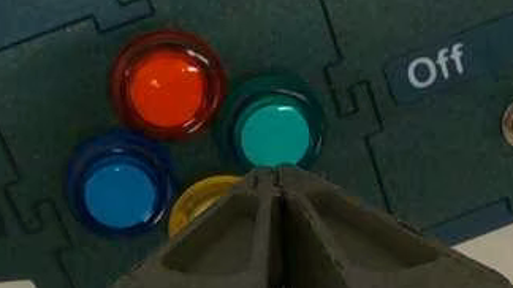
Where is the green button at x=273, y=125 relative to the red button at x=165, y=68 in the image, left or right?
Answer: Right
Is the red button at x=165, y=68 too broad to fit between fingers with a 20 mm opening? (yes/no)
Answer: Yes
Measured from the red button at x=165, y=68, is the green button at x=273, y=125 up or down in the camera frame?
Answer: Down
